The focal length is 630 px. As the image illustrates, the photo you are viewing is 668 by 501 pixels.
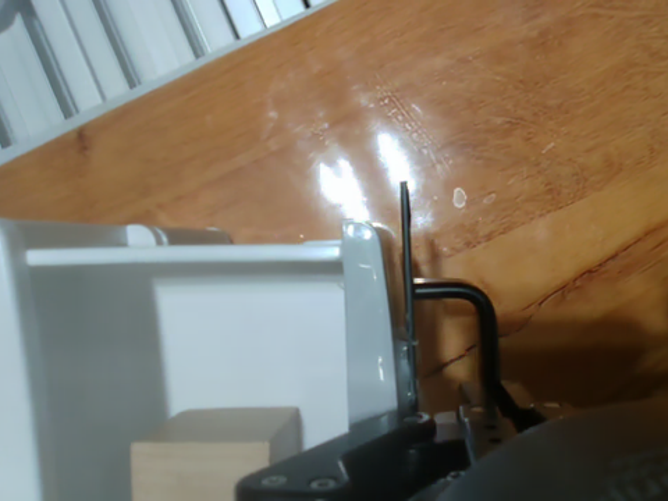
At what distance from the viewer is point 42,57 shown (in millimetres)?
407

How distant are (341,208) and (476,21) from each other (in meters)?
0.134

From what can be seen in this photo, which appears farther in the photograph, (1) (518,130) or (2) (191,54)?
(2) (191,54)

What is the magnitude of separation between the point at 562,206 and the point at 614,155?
41mm

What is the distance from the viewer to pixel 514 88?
0.361 meters

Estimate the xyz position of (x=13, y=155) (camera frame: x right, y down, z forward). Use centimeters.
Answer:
(-19.8, -5.9, 41.1)

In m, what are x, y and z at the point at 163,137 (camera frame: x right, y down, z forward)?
(-0.103, -0.069, 0.393)

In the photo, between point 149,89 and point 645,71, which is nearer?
point 645,71

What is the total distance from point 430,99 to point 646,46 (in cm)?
12.6

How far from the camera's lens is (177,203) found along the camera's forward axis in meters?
0.392

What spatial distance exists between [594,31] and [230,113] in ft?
0.719

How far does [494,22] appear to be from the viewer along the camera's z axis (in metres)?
0.362

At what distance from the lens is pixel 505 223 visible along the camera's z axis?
0.363 m

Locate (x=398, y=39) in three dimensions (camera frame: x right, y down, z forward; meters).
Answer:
(0.038, -0.124, 0.370)

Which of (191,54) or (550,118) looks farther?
(191,54)

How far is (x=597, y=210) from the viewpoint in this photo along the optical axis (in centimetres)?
35.5

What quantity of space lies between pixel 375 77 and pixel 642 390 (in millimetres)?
241

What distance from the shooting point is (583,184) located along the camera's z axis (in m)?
0.356

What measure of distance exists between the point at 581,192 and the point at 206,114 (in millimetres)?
227

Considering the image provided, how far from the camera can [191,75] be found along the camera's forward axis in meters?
0.389

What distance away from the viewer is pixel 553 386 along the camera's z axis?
0.361m
